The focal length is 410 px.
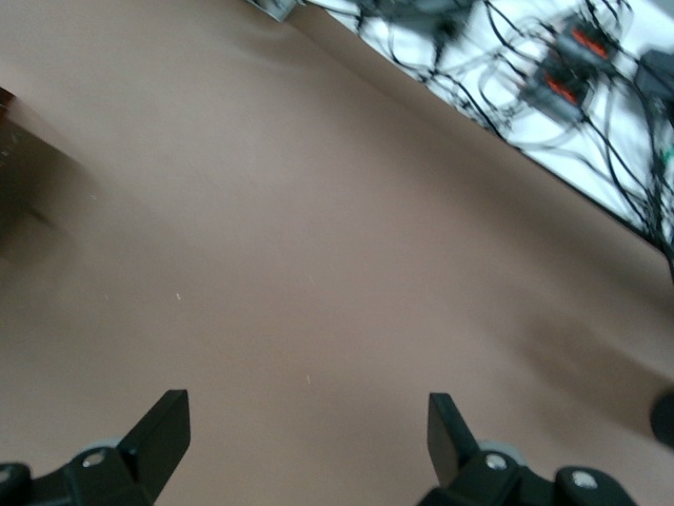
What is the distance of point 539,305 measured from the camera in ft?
1.96

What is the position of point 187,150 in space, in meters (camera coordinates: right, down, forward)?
(-0.221, -0.152, 0.592)

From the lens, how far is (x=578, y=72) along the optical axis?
1.968ft

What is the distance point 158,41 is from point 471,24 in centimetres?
46.4

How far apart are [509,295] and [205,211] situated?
1.510 feet

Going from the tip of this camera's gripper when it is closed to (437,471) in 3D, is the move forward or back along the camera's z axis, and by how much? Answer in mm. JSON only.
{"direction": "back", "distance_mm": 30}

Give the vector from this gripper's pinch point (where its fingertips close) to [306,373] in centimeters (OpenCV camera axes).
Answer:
(-3.6, 11.2, 42.3)

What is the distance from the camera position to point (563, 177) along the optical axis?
1.966 ft

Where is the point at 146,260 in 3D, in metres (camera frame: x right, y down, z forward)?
(-0.278, 0.009, 0.586)

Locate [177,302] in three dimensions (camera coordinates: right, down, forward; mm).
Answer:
(-234, 68, 585)

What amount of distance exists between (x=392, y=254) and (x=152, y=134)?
1.285 feet

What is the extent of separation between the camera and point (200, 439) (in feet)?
1.91

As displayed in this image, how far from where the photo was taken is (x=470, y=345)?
59.4 centimetres

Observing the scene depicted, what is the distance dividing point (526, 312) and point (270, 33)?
56.0 cm

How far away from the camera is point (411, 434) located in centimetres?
58.8

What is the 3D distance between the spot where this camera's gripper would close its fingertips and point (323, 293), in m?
0.43

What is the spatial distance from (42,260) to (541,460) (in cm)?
78.2

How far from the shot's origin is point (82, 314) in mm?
581

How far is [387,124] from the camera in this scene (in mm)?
600

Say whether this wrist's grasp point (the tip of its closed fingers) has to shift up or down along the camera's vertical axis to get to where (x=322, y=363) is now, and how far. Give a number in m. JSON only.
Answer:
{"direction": "down", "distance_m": 0.097}

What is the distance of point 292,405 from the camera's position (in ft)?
1.92

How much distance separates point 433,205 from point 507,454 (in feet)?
1.69
